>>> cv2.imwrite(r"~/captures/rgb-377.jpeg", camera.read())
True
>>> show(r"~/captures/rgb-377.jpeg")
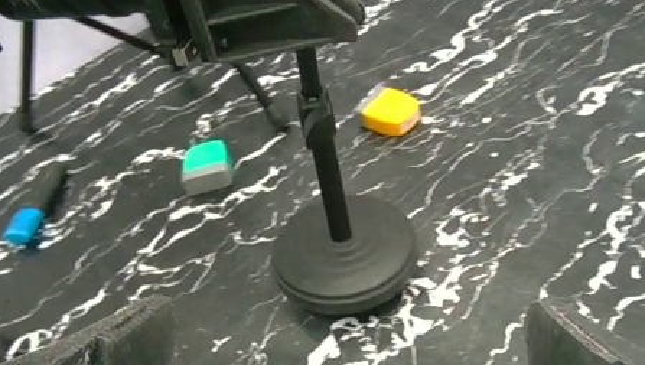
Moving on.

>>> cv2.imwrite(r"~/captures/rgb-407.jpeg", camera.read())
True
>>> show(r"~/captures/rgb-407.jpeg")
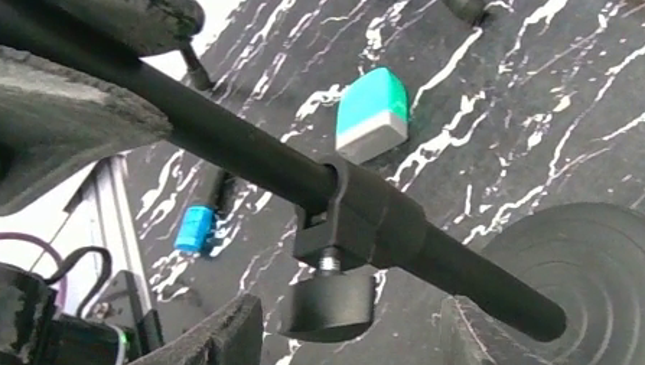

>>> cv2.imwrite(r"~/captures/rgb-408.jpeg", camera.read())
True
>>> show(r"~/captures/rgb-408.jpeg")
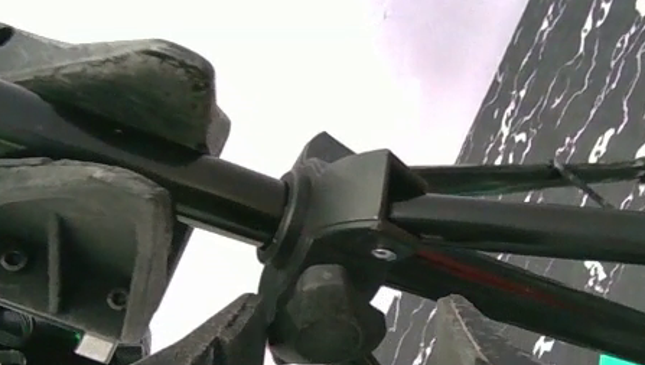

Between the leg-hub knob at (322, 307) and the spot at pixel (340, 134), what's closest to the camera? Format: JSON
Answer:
{"result": "leg-hub knob at (322, 307)"}
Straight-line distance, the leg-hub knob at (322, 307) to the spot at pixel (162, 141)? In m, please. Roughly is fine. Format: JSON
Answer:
{"result_m": 0.06}
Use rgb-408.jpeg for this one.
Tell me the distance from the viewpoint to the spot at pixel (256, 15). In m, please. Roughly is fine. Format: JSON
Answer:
{"result_m": 0.62}
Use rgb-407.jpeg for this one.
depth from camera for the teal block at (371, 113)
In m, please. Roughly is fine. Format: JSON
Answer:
{"result_m": 0.38}
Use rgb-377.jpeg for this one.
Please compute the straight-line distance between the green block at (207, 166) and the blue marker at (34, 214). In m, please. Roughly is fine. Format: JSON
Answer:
{"result_m": 0.18}
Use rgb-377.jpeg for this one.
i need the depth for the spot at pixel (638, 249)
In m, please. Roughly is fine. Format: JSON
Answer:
{"result_m": 0.44}
